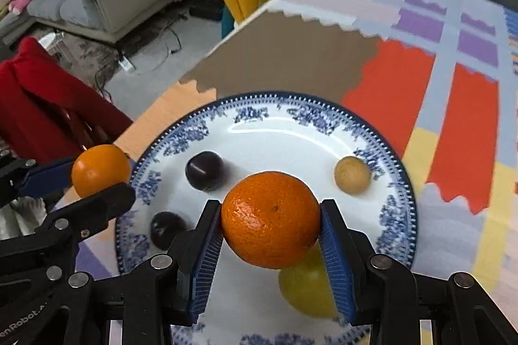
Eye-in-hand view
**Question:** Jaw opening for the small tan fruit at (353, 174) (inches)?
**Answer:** 1.1in

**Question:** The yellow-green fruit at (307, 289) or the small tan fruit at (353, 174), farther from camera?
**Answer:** The small tan fruit

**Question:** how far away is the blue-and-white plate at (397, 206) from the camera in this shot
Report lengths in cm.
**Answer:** 18.1cm

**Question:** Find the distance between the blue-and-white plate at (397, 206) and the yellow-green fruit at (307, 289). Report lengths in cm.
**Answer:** 9.2cm

